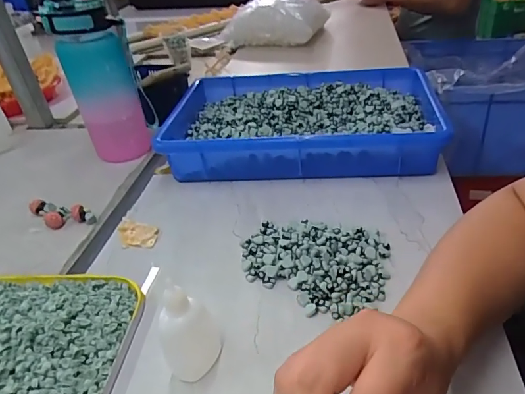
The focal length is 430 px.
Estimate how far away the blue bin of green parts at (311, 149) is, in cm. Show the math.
Endpoints: (152, 139), (451, 132)
Actual size: about 43.7 cm
Size in the image = sqrt((451 - 152)^2 + (139 - 132)^2) = 299 px
Depth = focal length * actual size / size in the image = 430 * 43.7 / 299 = 62.8 cm
